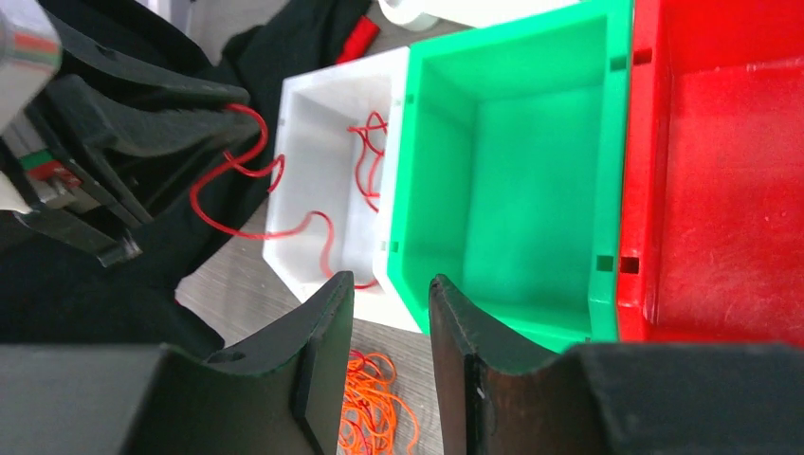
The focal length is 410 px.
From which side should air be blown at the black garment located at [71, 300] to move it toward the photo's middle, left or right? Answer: left
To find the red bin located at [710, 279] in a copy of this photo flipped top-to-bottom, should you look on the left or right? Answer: right
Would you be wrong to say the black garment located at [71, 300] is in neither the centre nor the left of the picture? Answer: yes
